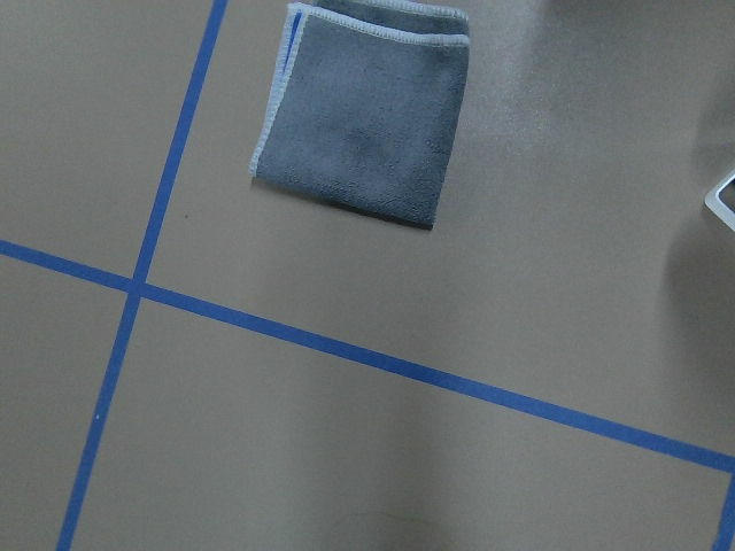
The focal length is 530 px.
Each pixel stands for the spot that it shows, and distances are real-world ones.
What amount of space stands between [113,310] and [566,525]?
0.325 m

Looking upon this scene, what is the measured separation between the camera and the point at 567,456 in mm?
322

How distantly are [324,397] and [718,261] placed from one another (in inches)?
10.00

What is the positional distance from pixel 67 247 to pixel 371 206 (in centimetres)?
21.8

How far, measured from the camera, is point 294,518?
0.343 metres

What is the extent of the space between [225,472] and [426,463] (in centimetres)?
13.2

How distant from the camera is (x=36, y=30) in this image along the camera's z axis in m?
0.384

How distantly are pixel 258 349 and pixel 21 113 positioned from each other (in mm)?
246

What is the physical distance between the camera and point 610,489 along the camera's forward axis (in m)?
0.318

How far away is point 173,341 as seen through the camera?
359 millimetres

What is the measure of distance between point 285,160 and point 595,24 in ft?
0.695

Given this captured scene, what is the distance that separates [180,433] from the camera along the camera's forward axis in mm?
356

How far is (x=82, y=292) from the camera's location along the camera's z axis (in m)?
0.370

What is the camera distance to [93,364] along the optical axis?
36.6 cm

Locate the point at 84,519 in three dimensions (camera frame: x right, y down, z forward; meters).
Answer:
(-0.195, 0.169, 0.363)

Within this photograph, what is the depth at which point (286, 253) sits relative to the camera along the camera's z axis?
351 mm

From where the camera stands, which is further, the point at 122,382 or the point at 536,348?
the point at 122,382

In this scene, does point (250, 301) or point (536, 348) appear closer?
point (536, 348)

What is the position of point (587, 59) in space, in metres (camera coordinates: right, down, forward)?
(0.136, -0.134, 0.331)

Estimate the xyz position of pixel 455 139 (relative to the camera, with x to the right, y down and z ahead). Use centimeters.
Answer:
(5.5, -8.6, 34.0)

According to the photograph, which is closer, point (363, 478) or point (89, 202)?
point (363, 478)
